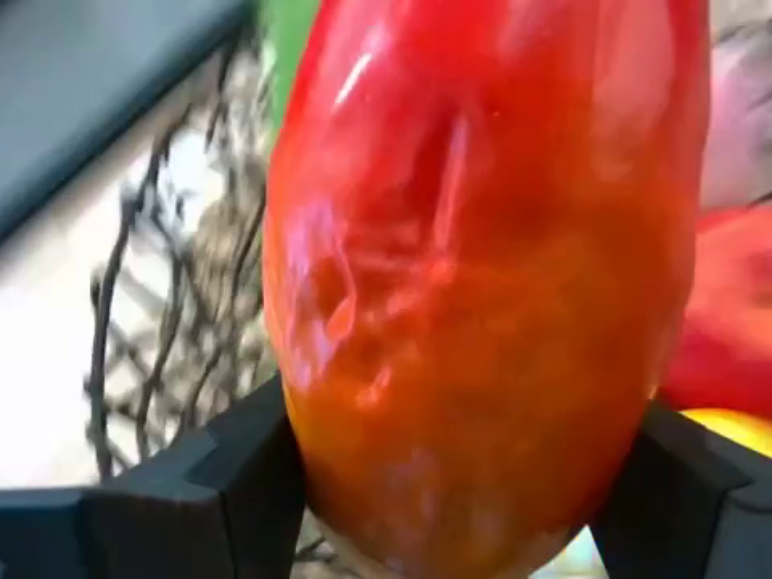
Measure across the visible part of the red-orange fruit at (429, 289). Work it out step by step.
Actual size ≈ 5.6 cm
Opposite edges: (264, 289), (689, 289)
Size in the image = 689 - 264 = 425 px
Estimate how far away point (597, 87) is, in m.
0.054
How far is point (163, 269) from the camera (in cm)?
33.9
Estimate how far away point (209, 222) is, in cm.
34.5
